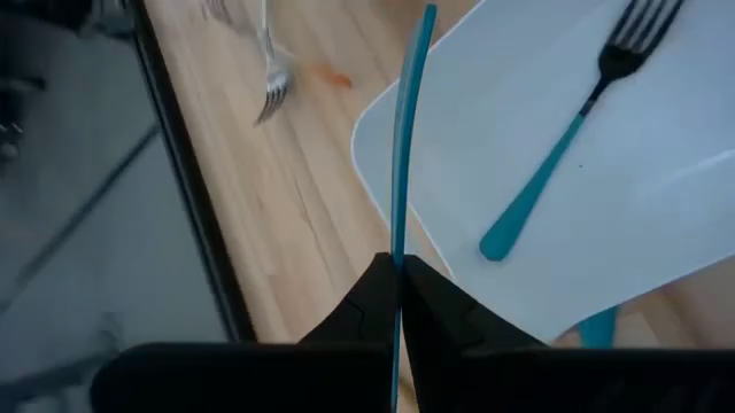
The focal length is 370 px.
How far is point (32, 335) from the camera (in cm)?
288.1
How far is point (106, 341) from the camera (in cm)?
226.3
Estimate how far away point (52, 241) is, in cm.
265.3
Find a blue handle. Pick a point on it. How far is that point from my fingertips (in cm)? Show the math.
Where the fingertips would meet: pixel (404, 274), depth: about 11.0 cm
Blue handle: pixel (498, 240), depth: about 22.1 cm
Forward = object depth - fingertip depth = 22.1 - 11.0 = 11.1 cm
Right of the fingertips: about 6.7 cm
Down from the fingertips: about -0.1 cm
Straight-line distance = sqrt(forward^2 + right^2 + down^2) = sqrt(11.1^2 + 6.7^2 + (-0.1)^2) = 13.0 cm
